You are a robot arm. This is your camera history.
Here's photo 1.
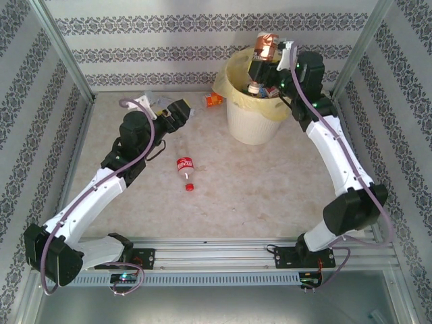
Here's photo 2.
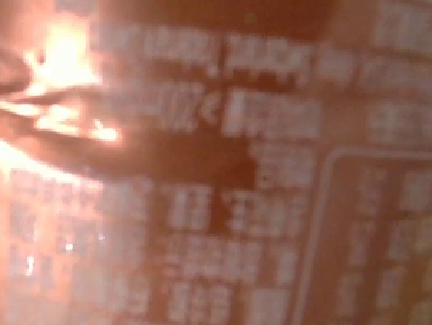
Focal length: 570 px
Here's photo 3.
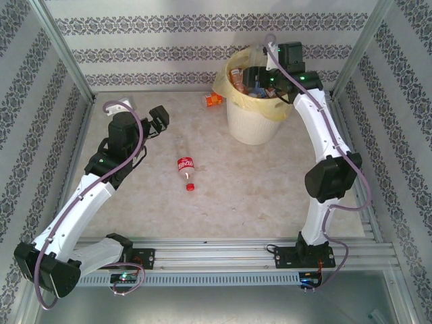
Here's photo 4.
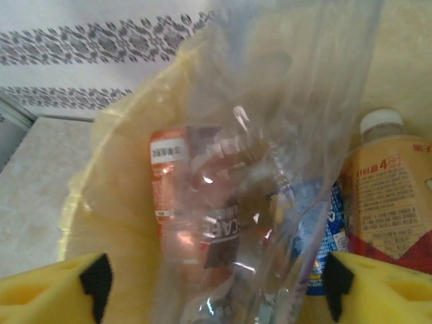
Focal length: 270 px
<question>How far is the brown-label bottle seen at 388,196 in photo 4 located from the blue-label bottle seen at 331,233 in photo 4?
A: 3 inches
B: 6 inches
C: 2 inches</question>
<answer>C: 2 inches</answer>
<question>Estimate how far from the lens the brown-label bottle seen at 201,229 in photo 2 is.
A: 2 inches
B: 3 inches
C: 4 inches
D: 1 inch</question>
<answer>A: 2 inches</answer>
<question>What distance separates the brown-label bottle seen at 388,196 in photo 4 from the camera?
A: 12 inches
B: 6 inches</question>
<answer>B: 6 inches</answer>
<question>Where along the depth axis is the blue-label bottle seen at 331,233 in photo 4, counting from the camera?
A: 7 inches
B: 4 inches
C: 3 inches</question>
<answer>A: 7 inches</answer>
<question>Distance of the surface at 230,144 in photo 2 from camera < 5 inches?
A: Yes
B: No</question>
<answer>A: Yes</answer>
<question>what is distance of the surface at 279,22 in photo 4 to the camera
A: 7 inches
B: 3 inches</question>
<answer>A: 7 inches</answer>
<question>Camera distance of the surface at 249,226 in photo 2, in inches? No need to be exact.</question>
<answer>2 inches</answer>
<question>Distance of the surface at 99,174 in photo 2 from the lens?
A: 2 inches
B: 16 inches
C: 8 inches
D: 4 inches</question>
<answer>A: 2 inches</answer>
